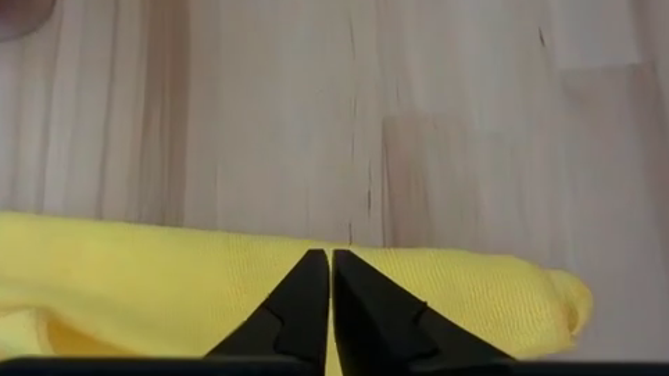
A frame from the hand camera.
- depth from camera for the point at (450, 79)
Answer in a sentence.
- It's about 9.8 inches away.
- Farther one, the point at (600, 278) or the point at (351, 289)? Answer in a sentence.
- That's the point at (600, 278).
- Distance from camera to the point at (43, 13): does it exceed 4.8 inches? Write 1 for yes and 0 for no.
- 1
